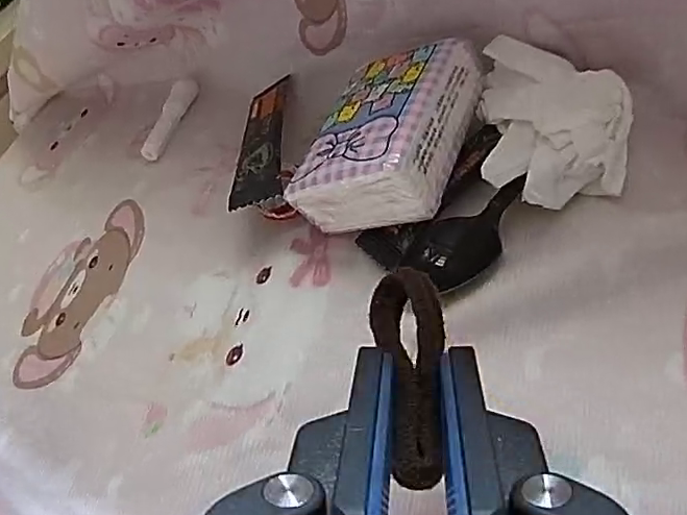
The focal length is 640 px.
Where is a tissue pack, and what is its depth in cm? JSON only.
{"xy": [376, 164], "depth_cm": 20.0}
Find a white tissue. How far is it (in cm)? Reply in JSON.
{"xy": [562, 122], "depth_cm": 21.6}
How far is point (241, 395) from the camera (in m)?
0.197
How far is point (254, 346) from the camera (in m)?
0.208
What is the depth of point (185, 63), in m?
0.327
